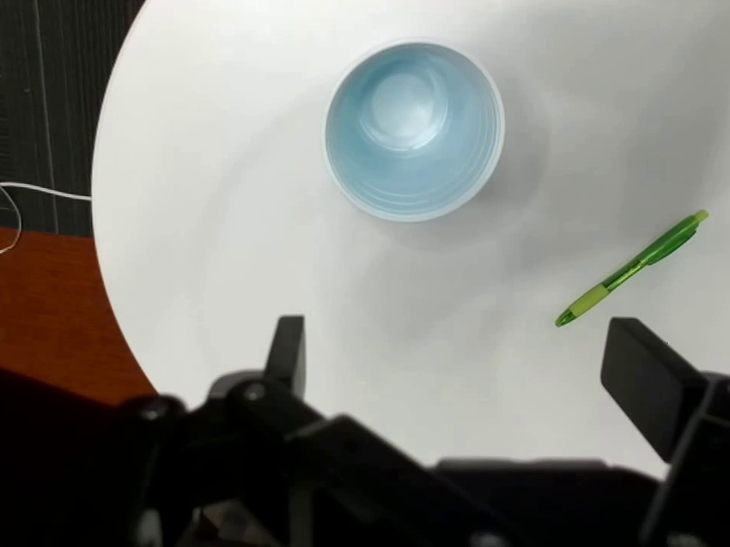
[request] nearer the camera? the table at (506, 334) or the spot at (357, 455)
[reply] The spot at (357, 455).
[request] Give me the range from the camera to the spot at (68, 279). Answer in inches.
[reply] Approx. 49.5 inches.
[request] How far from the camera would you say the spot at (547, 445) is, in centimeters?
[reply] Approx. 52.1 centimeters.
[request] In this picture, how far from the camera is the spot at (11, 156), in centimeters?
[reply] Approx. 114.7 centimeters.
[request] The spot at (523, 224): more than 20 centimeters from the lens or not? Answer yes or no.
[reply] Yes.
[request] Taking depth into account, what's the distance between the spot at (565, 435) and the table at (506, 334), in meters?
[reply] Approx. 0.122 meters.
